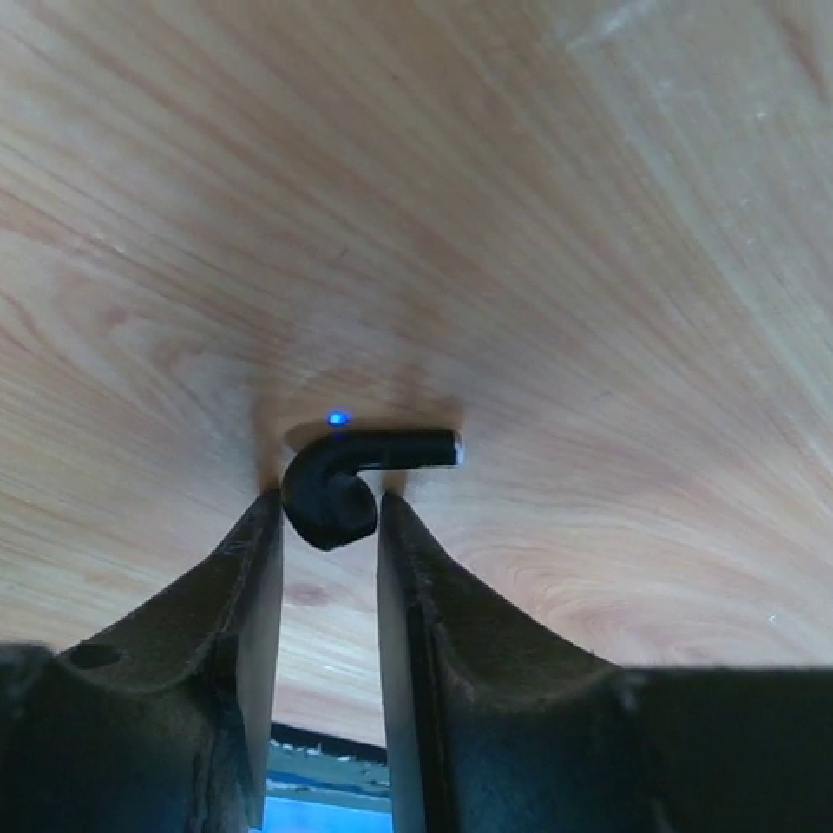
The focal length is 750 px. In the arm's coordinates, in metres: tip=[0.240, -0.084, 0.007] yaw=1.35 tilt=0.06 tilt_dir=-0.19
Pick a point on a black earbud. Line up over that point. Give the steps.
Black earbud: at (330, 504)
Where the gripper would land: (329, 511)
Offset right in the image ≈ 0.000 m
Offset up in the image ≈ 0.010 m
Image right, in the arm's axes = (cos(yaw), sin(yaw)) = (cos(1.35), sin(1.35)) = (0.219, 0.976)
Image up, in the arm's axes = (-sin(yaw), cos(yaw)) = (-0.976, 0.219)
Move = offset right × image right + offset up × image up = 0.000 × (0.219, 0.976) + 0.010 × (-0.976, 0.219) = (-0.010, 0.002) m
Goal = tip + move = (0.240, -0.084) + (-0.010, 0.002) = (0.230, -0.082) m
Length of the move = √((-0.010)² + 0.002²) = 0.010 m
Lined up before the move (within 0.02 m)? 0.010 < 0.02, so yes
